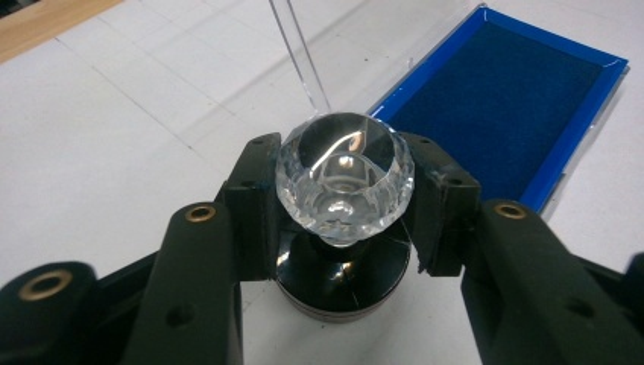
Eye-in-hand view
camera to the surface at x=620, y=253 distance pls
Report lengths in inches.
5.4 in, roughly.

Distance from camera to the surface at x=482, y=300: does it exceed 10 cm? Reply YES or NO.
NO

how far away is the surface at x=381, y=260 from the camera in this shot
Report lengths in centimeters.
The camera is 10.5 cm from the surface at x=381, y=260.

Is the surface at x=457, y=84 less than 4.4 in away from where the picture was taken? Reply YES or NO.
NO

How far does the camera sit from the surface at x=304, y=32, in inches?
That's 8.6 in.

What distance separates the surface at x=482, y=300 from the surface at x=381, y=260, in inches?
It's about 1.4 in.

